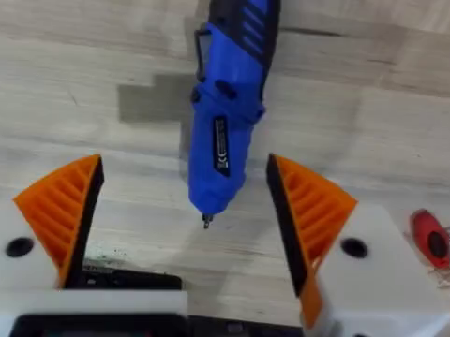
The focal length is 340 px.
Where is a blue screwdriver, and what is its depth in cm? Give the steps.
Pixel: (228, 104)
Edge pixels: (193, 109), (261, 116)
Size in the image = sqrt((261 - 193)^2 + (116 - 109)^2) = 68 px
Physical size: about 5.1 cm
Distance from the camera = focal length * physical size / size in the image = 340 * 5.1 / 68 = 25.5 cm
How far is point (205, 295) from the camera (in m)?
0.395
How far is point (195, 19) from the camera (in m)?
0.257
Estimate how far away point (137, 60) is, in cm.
27.2
